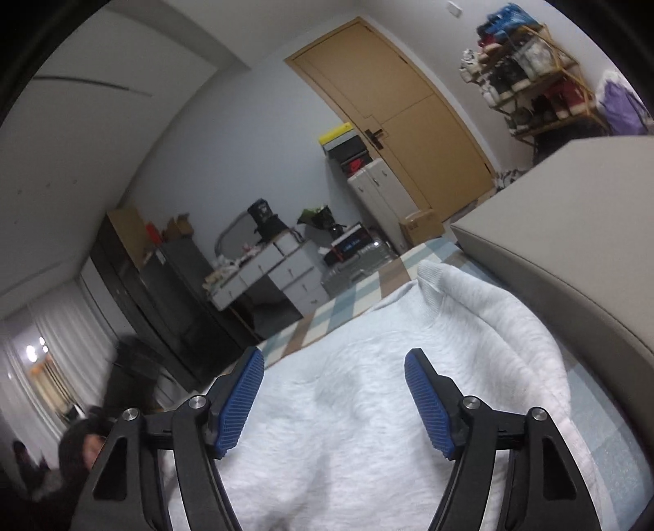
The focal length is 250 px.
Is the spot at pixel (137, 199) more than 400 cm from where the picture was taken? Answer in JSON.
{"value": false}
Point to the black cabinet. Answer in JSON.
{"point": [164, 294]}
